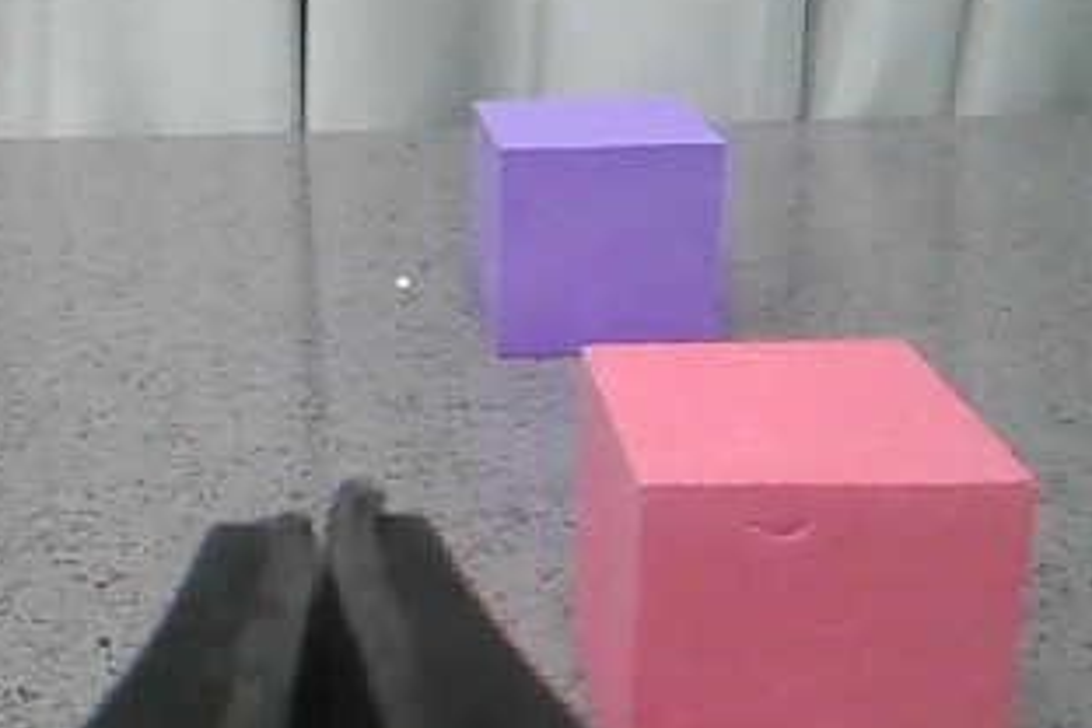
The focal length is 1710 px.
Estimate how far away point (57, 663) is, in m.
0.33
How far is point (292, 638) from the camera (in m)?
0.10
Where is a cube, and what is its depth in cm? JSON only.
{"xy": [806, 523], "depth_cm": 26.0}
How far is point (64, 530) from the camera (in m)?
0.38
